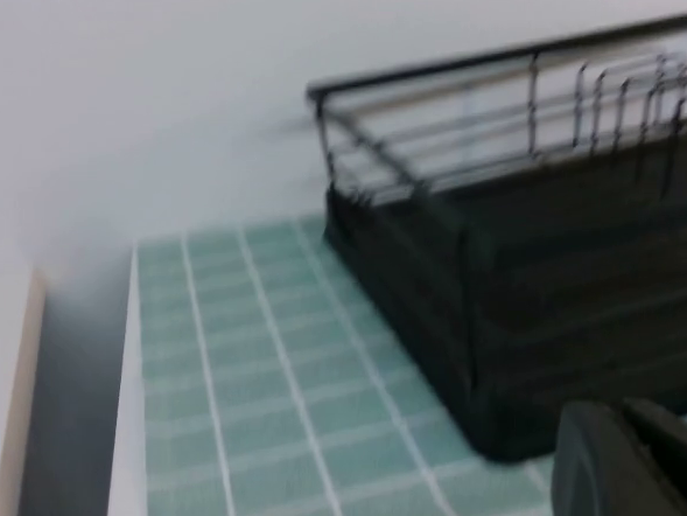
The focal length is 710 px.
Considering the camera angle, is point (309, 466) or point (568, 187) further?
point (568, 187)

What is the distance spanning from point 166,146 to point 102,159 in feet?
0.161

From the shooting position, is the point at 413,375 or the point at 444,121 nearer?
the point at 413,375

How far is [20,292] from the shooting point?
1.708 ft

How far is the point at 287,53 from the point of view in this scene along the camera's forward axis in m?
0.557

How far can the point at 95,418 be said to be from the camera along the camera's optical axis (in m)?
0.635

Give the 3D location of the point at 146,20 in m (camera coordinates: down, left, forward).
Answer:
(-0.173, 0.144, 0.524)

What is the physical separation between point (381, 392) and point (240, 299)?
0.464 ft

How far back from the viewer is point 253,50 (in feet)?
1.805

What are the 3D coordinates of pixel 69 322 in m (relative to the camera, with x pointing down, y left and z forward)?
(0.054, 0.227, 0.591)

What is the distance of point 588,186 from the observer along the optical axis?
58.9cm

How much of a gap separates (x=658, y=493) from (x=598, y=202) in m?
0.511

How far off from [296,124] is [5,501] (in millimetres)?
347

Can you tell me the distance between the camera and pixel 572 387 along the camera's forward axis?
354 millimetres

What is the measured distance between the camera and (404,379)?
1.305 feet

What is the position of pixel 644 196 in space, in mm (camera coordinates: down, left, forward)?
(-48, -237, 565)

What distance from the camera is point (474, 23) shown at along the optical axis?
58.0 cm

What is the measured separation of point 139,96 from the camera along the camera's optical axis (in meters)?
0.542

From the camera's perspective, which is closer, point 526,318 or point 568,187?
point 526,318

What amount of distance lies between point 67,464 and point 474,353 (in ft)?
1.477

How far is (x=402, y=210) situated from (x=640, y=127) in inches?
10.18
